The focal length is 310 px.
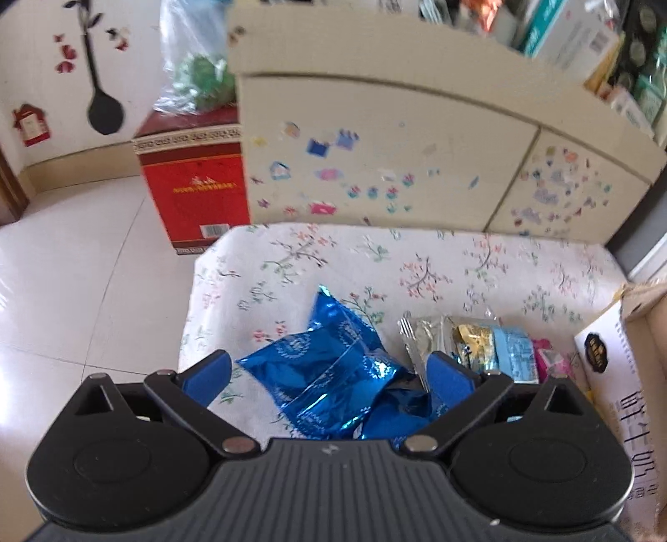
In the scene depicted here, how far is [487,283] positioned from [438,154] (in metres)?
0.14

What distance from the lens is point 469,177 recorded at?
273 mm

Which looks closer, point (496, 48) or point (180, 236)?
point (496, 48)

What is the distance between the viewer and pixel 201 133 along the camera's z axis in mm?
403

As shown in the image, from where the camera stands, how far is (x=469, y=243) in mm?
320

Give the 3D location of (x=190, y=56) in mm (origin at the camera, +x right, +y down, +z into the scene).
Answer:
(-216, -348, 355)

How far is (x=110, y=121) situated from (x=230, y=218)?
1.743 ft

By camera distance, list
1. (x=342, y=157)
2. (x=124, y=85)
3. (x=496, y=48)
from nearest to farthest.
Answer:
(x=496, y=48) → (x=342, y=157) → (x=124, y=85)

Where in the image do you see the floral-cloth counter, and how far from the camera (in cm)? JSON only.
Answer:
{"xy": [459, 267], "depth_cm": 30.0}

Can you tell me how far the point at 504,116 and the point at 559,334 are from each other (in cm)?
22.1

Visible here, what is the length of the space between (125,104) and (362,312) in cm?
81.3

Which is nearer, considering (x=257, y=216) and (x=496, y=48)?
(x=496, y=48)

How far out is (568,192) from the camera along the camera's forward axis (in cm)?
27.8

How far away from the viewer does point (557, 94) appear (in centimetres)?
18.5

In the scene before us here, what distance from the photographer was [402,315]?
10.16 inches

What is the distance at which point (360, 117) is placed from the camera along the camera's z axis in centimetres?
22.6

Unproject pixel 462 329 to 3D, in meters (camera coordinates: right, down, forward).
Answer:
(0.095, 0.035, 0.207)

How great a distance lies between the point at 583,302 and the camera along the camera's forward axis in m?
0.29
